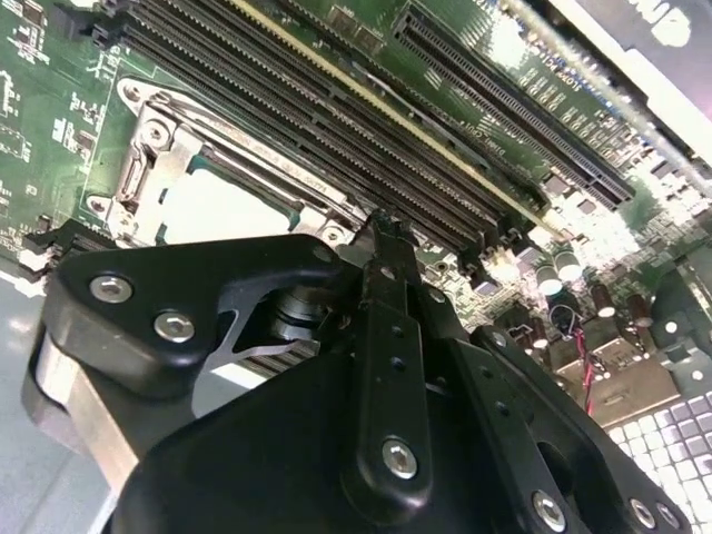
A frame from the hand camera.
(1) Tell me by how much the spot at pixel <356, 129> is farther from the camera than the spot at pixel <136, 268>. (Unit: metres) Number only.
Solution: 0.063
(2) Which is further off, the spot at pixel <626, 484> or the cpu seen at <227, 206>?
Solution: cpu seen at <227, 206>
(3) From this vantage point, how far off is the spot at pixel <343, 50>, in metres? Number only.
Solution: 0.126
